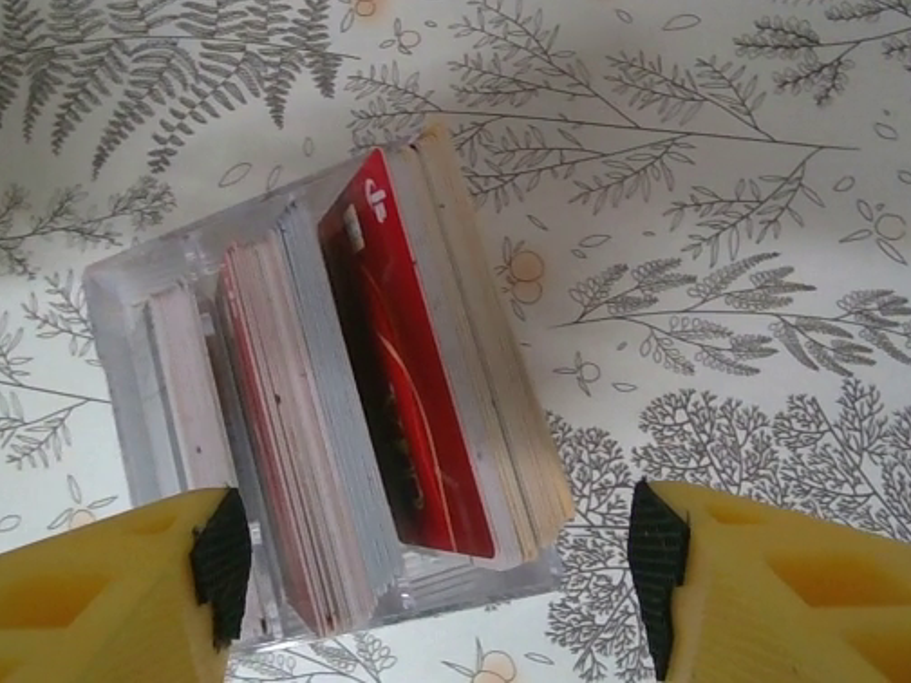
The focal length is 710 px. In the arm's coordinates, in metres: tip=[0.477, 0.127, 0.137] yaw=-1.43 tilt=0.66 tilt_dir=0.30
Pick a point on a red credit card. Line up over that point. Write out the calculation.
Red credit card: pixel (449, 515)
Going straight down, the gripper lands at: (467, 479)
Gap right in the picture ≈ -0.005 m
Gap up in the picture ≈ -0.008 m
Picture right, in the arm's axes = (cos(yaw), sin(yaw)) = (cos(-1.43), sin(-1.43)) = (0.140, -0.990)
Picture up, in the arm's axes = (-sin(yaw), cos(yaw)) = (0.990, 0.140)
Move = gap right * picture right + gap up * picture up = -0.005 * (0.140, -0.990) + (-0.008) * (0.990, 0.140) = (-0.009, 0.004) m
New position = tip + move = (0.477, 0.127) + (-0.009, 0.004) = (0.468, 0.131) m
Length of the move = sqrt((-0.009)^2 + 0.004^2) = 0.010 m
Lined up before moving (within 0.02 m)? 0.010 < 0.02, so yes
